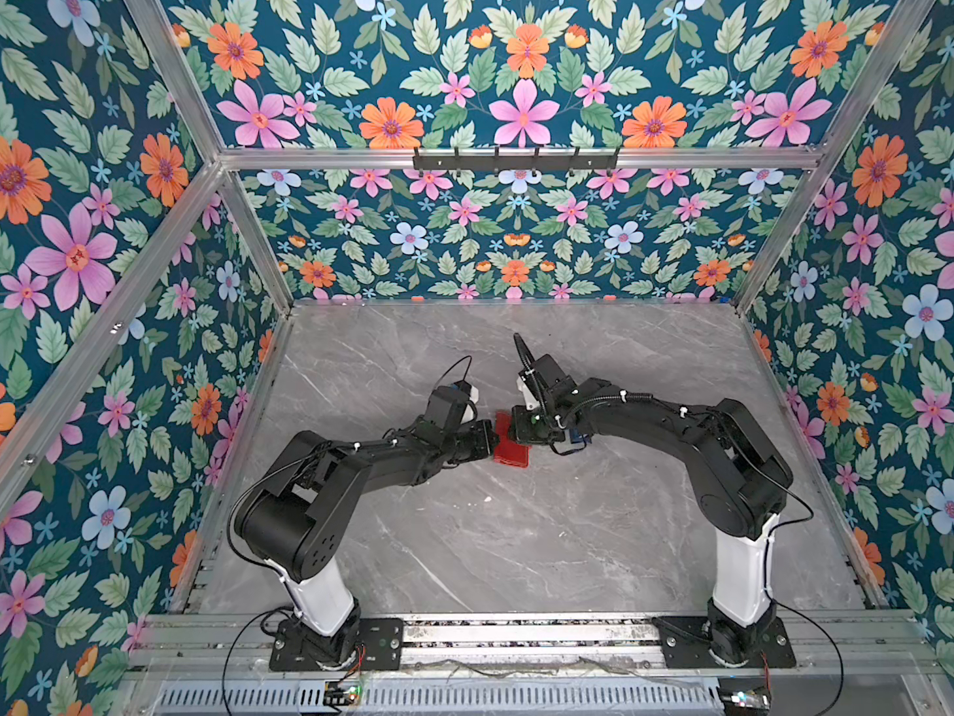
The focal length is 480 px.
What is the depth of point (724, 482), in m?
0.510
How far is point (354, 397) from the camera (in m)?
1.058
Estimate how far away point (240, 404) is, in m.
1.085
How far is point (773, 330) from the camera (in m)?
1.148
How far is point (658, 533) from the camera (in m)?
0.871
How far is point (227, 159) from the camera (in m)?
0.951
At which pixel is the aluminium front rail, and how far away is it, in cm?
(879, 644), 76.8 cm
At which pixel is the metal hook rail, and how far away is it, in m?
(456, 162), 0.941 m
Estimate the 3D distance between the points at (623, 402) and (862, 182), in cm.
65.9
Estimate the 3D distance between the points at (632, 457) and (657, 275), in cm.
48.8
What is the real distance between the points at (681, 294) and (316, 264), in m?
0.936
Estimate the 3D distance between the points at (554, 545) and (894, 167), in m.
0.868
